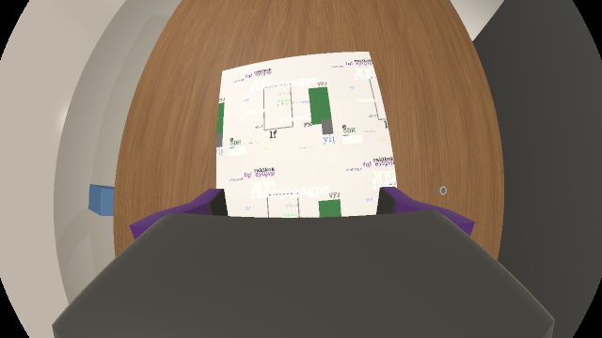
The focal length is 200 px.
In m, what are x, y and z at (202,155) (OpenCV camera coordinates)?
(-0.127, -0.018, 0.235)

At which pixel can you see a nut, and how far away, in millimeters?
(444, 191), 193 millimeters

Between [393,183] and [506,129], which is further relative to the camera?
[506,129]

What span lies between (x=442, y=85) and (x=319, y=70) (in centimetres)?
17.6

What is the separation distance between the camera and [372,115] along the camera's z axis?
218 millimetres

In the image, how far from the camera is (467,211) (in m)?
0.19

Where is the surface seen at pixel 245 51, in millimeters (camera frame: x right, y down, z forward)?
(-82, -175, 252)

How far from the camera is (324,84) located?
0.23 metres

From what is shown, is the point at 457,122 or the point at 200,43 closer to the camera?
the point at 457,122

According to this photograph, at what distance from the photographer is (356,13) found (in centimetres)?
24.4

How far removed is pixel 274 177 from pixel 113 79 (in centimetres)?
277.5

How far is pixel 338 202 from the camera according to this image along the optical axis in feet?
0.69

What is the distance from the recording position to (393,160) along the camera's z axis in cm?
20.8

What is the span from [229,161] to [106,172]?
2.04m

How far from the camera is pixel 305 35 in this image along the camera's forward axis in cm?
24.5

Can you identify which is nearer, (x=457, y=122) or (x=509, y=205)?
(x=457, y=122)

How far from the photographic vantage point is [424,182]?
0.20m

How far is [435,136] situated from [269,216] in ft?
0.72
